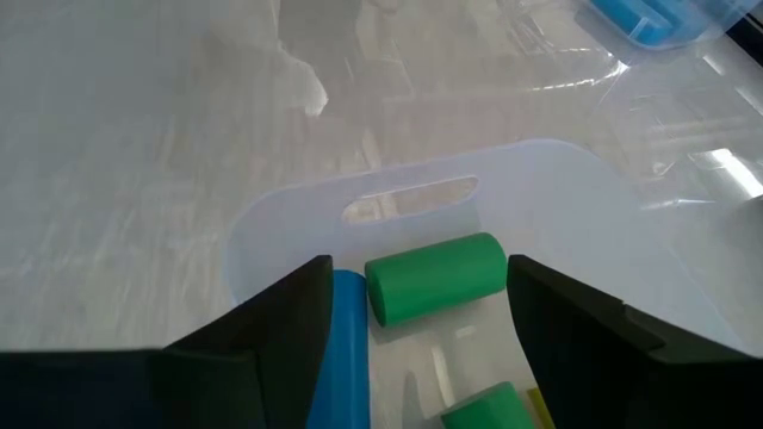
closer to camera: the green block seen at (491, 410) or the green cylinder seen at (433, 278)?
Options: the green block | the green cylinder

the green block

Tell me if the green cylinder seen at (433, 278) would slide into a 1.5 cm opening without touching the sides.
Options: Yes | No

No

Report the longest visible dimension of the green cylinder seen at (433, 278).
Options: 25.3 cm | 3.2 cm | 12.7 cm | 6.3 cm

6.3 cm

